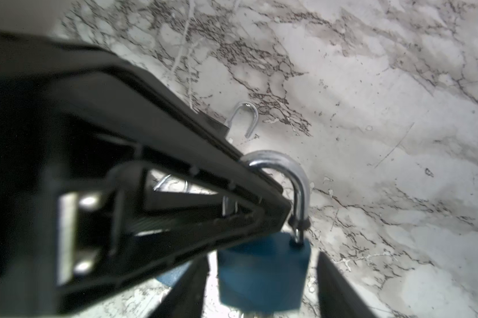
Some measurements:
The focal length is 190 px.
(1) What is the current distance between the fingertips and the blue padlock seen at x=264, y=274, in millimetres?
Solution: 13 mm
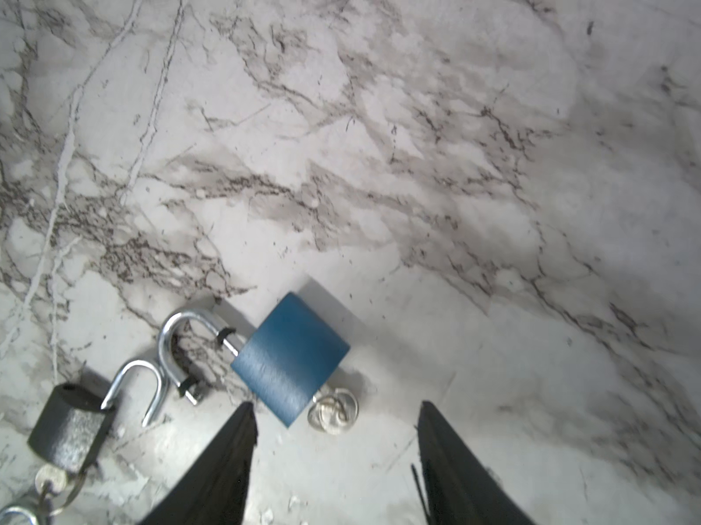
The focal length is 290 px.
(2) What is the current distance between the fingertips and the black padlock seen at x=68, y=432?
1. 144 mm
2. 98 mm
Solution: 1. 144 mm
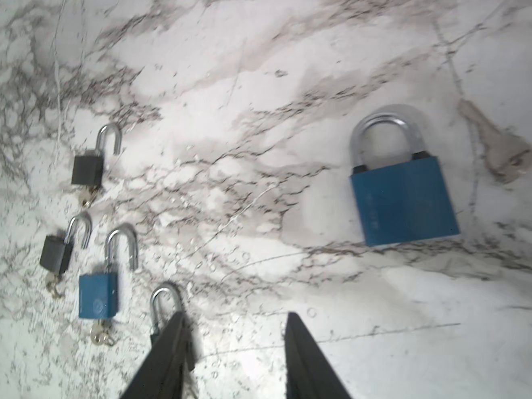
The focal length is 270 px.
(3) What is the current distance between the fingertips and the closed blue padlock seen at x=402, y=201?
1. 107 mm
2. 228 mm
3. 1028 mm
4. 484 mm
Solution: 1. 107 mm
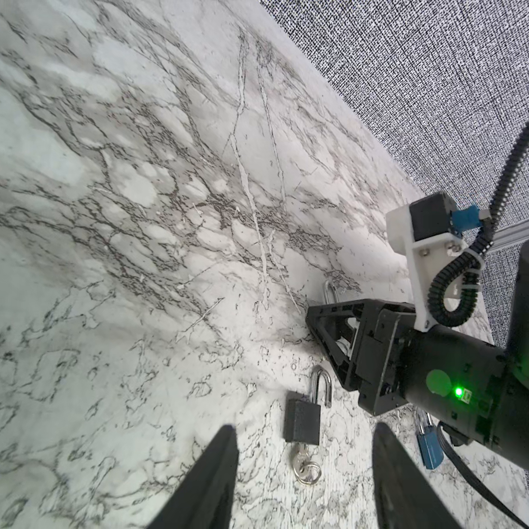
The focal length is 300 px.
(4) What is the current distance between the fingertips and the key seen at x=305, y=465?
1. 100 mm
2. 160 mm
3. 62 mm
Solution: 2. 160 mm
